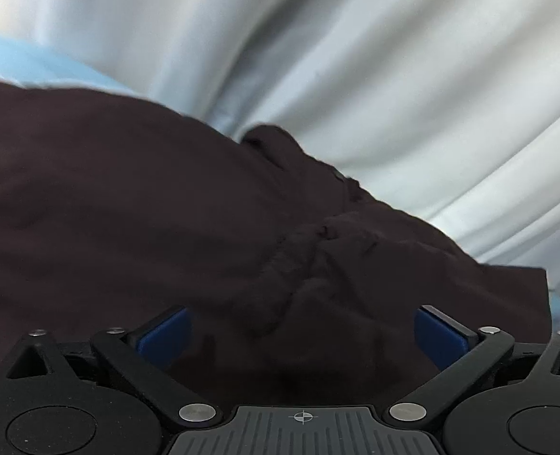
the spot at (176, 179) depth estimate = 211 millimeters
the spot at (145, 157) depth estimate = 205 millimeters
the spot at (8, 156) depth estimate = 161 millimeters
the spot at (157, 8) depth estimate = 296 millimeters
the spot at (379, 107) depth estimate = 389 millimeters
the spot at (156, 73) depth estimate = 348 millimeters
